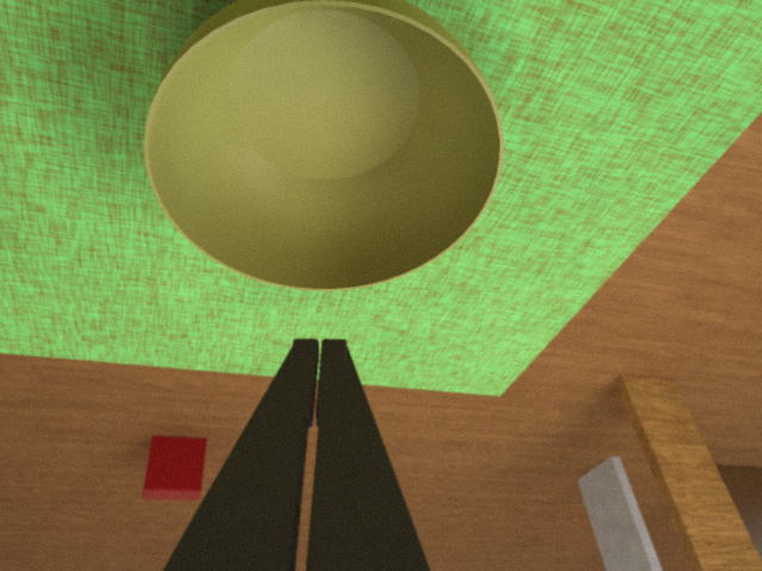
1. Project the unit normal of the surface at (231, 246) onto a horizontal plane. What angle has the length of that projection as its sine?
83°
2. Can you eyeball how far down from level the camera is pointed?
40°
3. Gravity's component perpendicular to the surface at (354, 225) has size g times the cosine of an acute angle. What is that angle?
59°
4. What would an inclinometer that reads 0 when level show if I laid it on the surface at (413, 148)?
43°
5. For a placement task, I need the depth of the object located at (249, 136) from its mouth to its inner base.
5 cm
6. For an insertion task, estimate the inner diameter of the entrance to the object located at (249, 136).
13 cm
